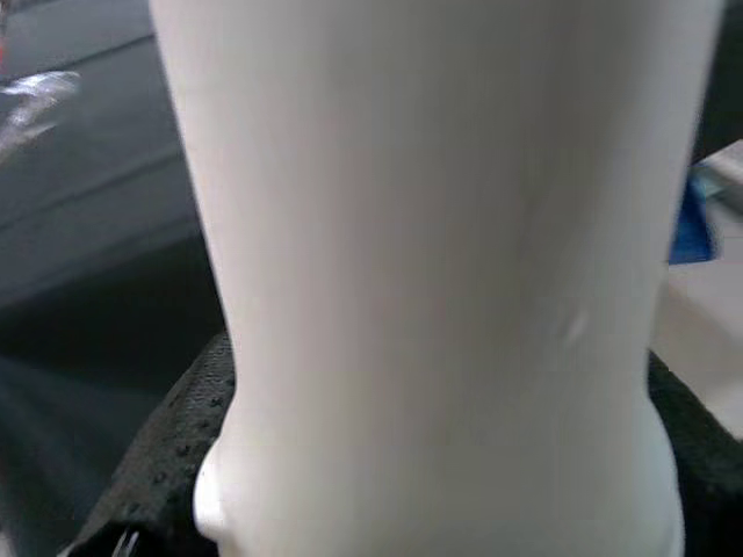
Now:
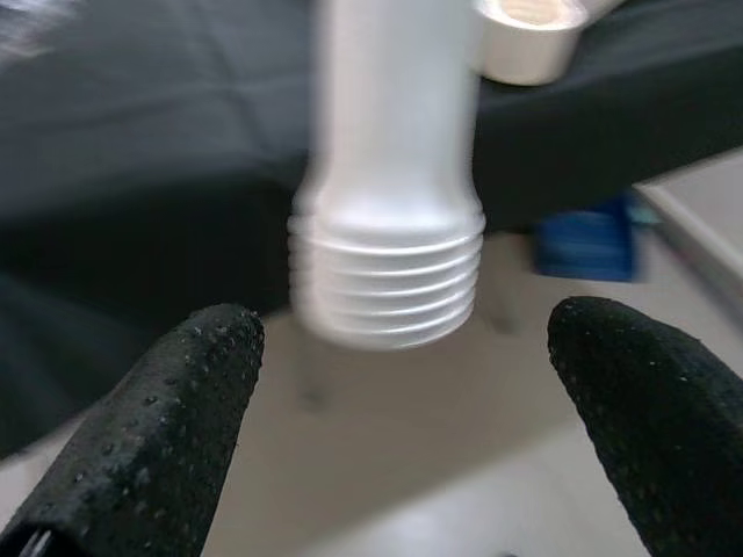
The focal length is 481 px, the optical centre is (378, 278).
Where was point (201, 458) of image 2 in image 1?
on the gripper
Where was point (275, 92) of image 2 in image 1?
hidden
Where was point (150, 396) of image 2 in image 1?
on the gripper
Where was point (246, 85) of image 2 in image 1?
hidden
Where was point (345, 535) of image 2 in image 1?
out of view
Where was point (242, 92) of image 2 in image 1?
hidden
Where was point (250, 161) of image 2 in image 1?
hidden
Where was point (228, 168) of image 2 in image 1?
hidden
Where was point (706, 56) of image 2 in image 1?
out of view
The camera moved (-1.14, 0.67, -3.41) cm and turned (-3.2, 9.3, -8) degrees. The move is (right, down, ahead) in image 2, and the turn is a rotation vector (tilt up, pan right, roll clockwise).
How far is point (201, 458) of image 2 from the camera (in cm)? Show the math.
In image 1: it moves with the camera, so can't triangulate
Estimated depth: about 6.8 cm
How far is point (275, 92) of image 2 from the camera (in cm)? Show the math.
In image 1: hidden, so can't triangulate
Estimated depth: about 29.3 cm
